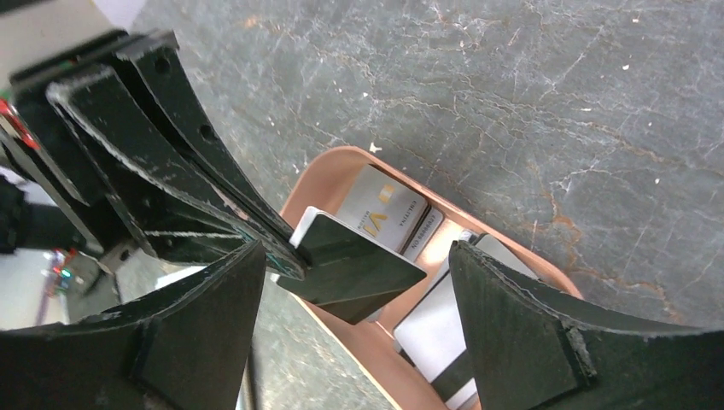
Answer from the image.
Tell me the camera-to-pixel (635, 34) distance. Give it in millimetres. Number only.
193
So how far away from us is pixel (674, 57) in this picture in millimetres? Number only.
182
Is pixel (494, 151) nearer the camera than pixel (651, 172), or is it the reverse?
pixel (651, 172)
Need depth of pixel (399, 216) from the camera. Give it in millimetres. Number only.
234
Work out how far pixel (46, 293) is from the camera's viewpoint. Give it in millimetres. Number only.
553
